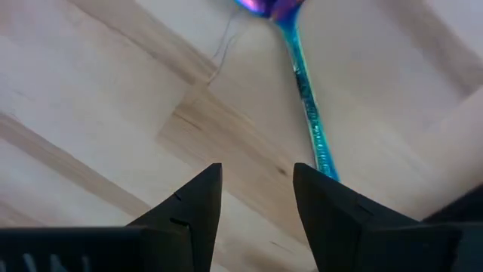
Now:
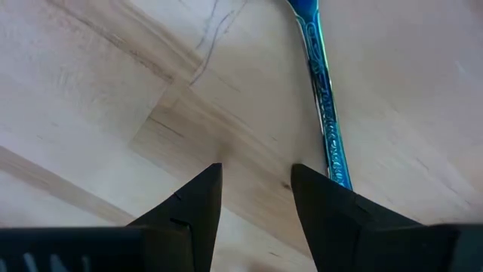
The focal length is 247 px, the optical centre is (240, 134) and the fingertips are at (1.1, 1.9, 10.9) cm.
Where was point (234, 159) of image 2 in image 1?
[239, 149]
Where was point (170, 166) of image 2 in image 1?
[188, 156]
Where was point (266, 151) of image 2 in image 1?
[265, 141]
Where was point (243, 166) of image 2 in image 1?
[247, 155]
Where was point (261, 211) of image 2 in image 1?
[262, 197]
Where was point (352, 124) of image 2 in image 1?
[328, 117]
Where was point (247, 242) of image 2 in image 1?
[250, 231]
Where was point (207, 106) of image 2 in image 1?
[220, 103]
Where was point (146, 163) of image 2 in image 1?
[168, 154]
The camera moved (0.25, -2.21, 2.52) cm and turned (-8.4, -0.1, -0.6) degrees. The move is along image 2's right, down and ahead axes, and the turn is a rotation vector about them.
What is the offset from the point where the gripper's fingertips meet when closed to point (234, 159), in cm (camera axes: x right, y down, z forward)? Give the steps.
Same point in image 1: (239, 149)
Lens distortion: small
Corrected for the turn = (239, 149) rotated by (8.4, 0.1, 0.6) degrees = (239, 113)
Shift in y = 113 - 159 = -46 px
Pixels from centre = 113 - 134 = -21 px
Depth = (focal length * move down - pixels from centre * move ahead) / shift = (247 * (-2.21) - (-21) * 2.52) / (-46) = (-545.87 - (-52.92)) / (-46) = -492.95 / (-46) = 10.7 cm
Right of the camera = (x - centre x) * depth / focal length = (234 - 240) * 10.7 / 247 = -0.3 cm
Down from the camera = (y - centre y) * depth / focal length = (159 - 134) * 10.7 / 247 = 1.1 cm
Offset = (right, down, depth) - fingertips = (-0.3, 1.1, 10.7) - (1.1, 1.9, 10.9) = (-1.4, -0.8, -0.2) cm
Is that point where the fingertips would close? yes
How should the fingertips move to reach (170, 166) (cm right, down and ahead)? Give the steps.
Same point in image 1: (188, 156)
Lens distortion: small
Corrected for the turn = (188, 156) rotated by (8.4, 0.1, 0.6) degrees = (189, 119)
Shift in y = 119 - 166 = -47 px
Pixels from centre = 119 - 134 = -15 px
Depth = (focal length * move down - pixels from centre * move ahead) / shift = (247 * (-2.21) - (-15) * 2.52) / (-47) = (-545.87 - (-37.8)) / (-47) = -508.07 / (-47) = 10.8 cm
Right of the camera = (x - centre x) * depth / focal length = (170 - 240) * 10.8 / 247 = -3.1 cm
Down from the camera = (y - centre y) * depth / focal length = (166 - 134) * 10.8 / 247 = 1.4 cm
Offset = (right, down, depth) - fingertips = (-3.1, 1.4, 10.8) - (1.1, 1.9, 10.9) = (-4.2, -0.5, -0.1) cm
Is that point where the fingertips would close? maybe
